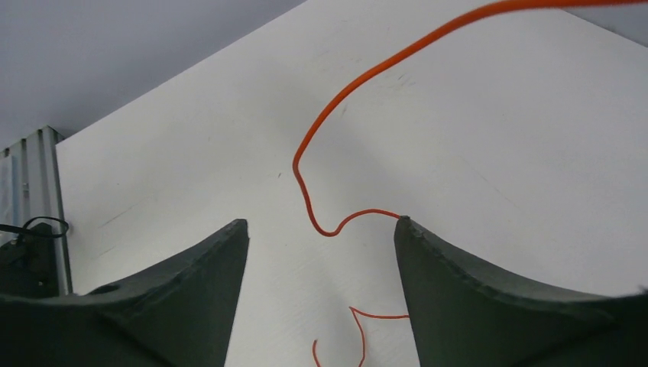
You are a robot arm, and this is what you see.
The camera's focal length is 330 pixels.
- Would you say the point at <325, 263> or the point at <620, 52> is farther from the camera?
- the point at <620, 52>
- If I'm looking through this camera, how far away is the point at <482, 228>? Use inches.
- ~12.4 in
- The point at <380, 212> or the point at <192, 325>: which one is nearer the camera?
- the point at <192, 325>
- So how far away from us is the point at <552, 191> in this picture? Use inches.
- ~12.5 in
